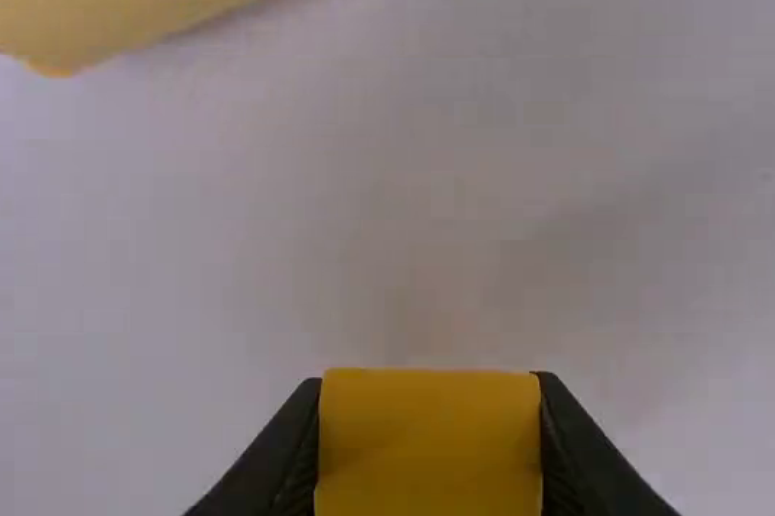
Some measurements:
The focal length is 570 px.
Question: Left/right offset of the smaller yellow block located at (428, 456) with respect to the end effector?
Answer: left by 1 mm

